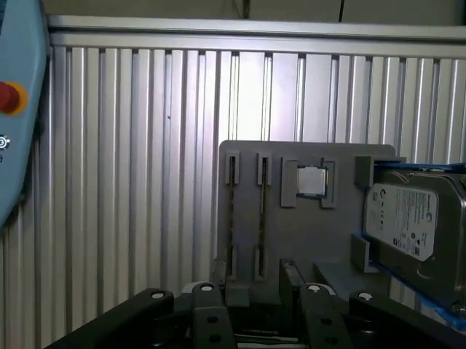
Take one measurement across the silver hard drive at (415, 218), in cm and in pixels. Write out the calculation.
True size ~ 9.9 cm
Opposite edges: (415, 171), (415, 289)
Apparent size = 289 - 171 = 118 px
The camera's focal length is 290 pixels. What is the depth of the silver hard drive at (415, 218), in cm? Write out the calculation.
Distance = focal length * true size / apparent size = 290 * 9.9 / 118 = 24.3 cm
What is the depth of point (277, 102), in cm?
33.8
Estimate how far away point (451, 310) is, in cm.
20.4
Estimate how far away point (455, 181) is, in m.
0.201
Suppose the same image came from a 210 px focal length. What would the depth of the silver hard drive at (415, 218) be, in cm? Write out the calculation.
Distance = focal length * true size / apparent size = 210 * 9.9 / 118 = 17.6 cm
